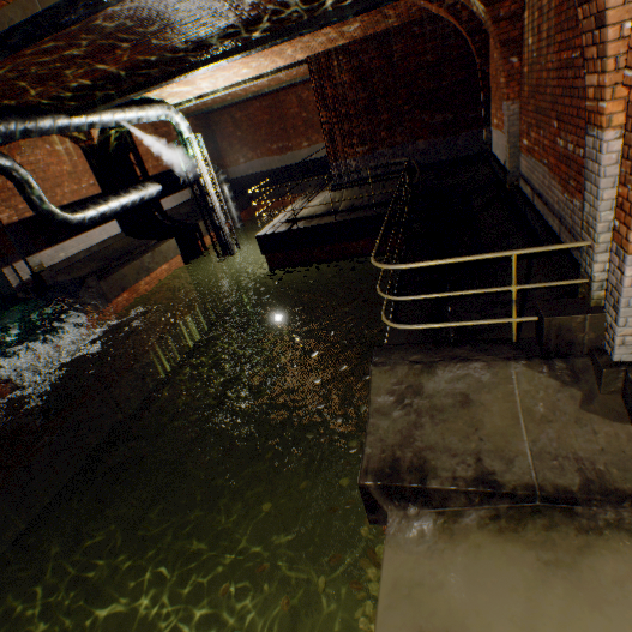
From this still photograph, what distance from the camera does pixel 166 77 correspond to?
8335 millimetres

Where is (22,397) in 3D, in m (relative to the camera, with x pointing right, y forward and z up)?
(-7.60, 9.84, -2.12)

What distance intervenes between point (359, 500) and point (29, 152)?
49.0ft

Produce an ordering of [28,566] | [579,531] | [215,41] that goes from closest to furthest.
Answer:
[579,531] → [215,41] → [28,566]

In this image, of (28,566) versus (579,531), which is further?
(28,566)

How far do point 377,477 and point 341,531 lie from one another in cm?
584

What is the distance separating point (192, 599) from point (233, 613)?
3.47 ft

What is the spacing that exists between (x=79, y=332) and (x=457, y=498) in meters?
11.8

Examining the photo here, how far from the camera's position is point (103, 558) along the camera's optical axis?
9.23m

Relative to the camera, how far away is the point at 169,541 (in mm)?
9327

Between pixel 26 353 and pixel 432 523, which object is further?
pixel 26 353

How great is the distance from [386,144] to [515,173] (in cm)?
569

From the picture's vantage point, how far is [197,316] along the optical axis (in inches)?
663

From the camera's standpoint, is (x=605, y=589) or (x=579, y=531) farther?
(x=579, y=531)

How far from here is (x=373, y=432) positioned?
154 inches

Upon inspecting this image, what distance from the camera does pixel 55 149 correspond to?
45.2ft

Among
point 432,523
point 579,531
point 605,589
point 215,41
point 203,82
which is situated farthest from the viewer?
point 203,82

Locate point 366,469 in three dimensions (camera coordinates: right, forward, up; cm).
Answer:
(47, 359, -145)

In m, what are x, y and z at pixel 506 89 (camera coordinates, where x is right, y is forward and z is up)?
(3.41, 6.97, 4.05)

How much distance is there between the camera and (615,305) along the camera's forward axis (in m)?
3.25

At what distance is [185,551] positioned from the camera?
354 inches

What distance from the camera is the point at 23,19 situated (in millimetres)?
3577

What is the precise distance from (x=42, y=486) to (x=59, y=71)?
32.3 ft
